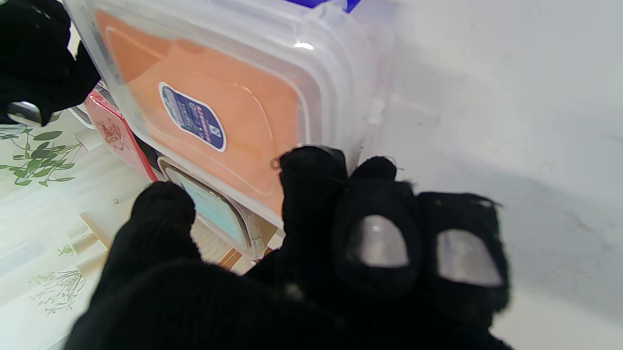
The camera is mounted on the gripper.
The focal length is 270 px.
(1) Quick one: depth of point (408,243)?
(A) 6.5cm
(B) 59.9cm
(C) 13.6cm
(D) 28.5cm
Solution: A
(2) How far from the camera would you say point (482,279) is?
(A) 9.7cm
(B) 6.1cm
(C) 3.8cm
(D) 2.4cm
Solution: B
(3) Point (399,191) and point (31,279): distance?
(A) 69.8cm
(B) 39.8cm
(C) 12.9cm
(D) 22.7cm
Solution: A
(4) How far does point (417,103) lie from the point of view of this shot?
(A) 33.0cm
(B) 15.6cm
Solution: B
